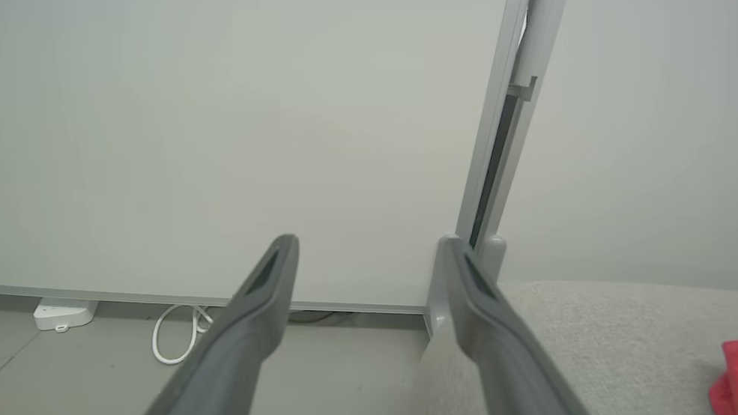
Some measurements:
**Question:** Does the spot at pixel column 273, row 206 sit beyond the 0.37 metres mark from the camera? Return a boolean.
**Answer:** true

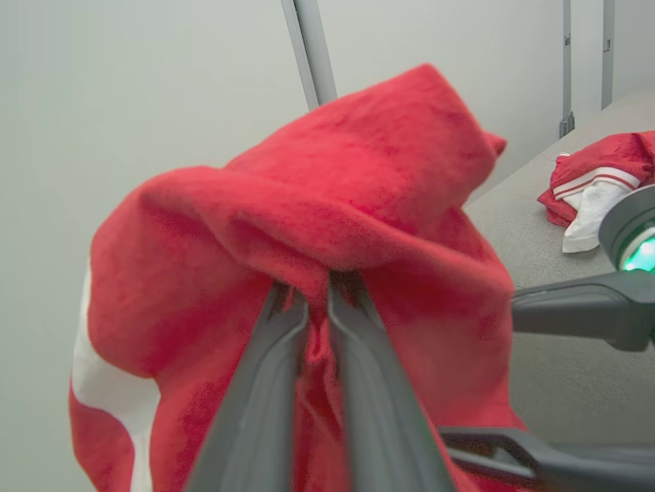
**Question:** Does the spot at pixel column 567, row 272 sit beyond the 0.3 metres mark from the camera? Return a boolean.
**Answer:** true

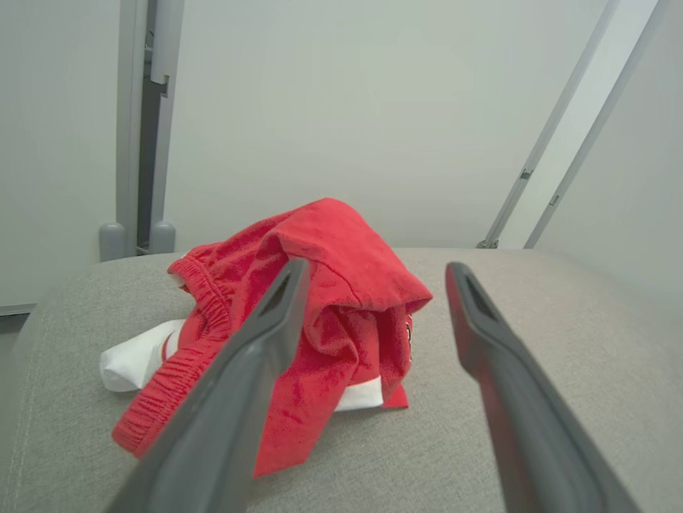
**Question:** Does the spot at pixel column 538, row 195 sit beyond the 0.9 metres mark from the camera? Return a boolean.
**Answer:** true

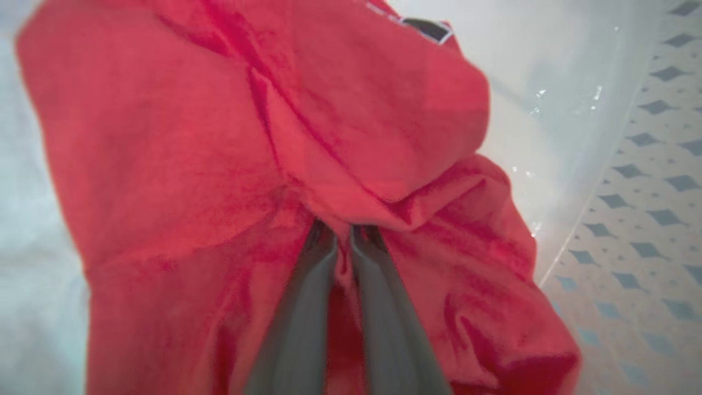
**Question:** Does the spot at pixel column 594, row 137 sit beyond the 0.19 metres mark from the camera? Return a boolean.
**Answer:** false

